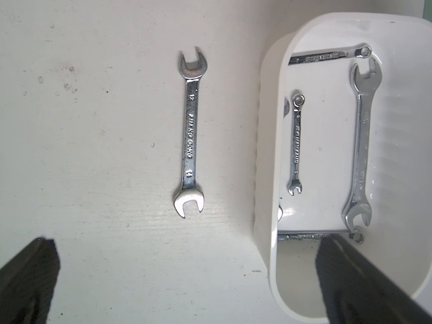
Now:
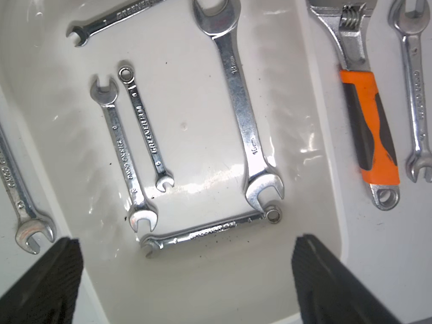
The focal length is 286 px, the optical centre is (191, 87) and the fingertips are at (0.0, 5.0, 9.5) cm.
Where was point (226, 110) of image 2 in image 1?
[349, 148]
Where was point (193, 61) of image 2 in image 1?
[340, 106]
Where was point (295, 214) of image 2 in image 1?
[375, 240]
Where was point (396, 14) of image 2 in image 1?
out of view
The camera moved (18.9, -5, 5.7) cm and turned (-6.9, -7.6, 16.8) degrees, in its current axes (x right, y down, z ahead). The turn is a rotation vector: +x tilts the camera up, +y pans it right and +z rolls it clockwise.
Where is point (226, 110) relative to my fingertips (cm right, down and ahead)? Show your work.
In image 1: (349, 148)
Lens distortion: small
Without the rotation = (349, 148) rotated by (6.9, 7.6, -16.8) degrees = (408, 59)
Disparity in x = 408 − 226 = 182 px
Pixels from centre = 408 − 191 = 217 px
Depth = (focal length × move right − pixels from centre × move ahead) / disparity = (286 × 18.9 − 217 × 5.7) / 182 = (5405.4 − 1236.9) / 182 = 4168.5 / 182 = 22.9 cm
Right of the camera = (x − centre x) × depth / focal length = (226 − 191) × 22.9 / 286 = 2.8 cm
Down from the camera = (y − centre y) × depth / focal length = (110 − 87) × 22.9 / 286 = 1.8 cm
Offset = (right, down, depth) − fingertips = (2.8, 1.8, 22.9) − (0.0, 5.0, 9.5) = (2.8, -3.2, 13.4) cm
Between the fingers? no
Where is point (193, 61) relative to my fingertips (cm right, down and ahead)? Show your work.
In image 1: (340, 106)
Lens distortion: small
Without the rotation = (340, 106) rotated by (6.9, 7.6, -16.8) degrees = (387, 18)
Disparity in x = 387 − 193 = 194 px
Pixels from centre = 387 − 191 = 196 px
Depth = (focal length × move right − pixels from centre × move ahead) / disparity = (286 × 18.9 − 196 × 5.7) / 194 = (5405.4 − 1117.2) / 194 = 4288.2 / 194 = 22.1 cm
Right of the camera = (x − centre x) × depth / focal length = (193 − 191) × 22.1 / 286 = 0.2 cm
Down from the camera = (y − centre y) × depth / focal length = (61 − 87) × 22.1 / 286 = -2.0 cm
Offset = (right, down, depth) − fingertips = (0.2, -2.0, 22.1) − (0.0, 5.0, 9.5) = (0.2, -7.0, 12.6) cm
Between the fingers? no
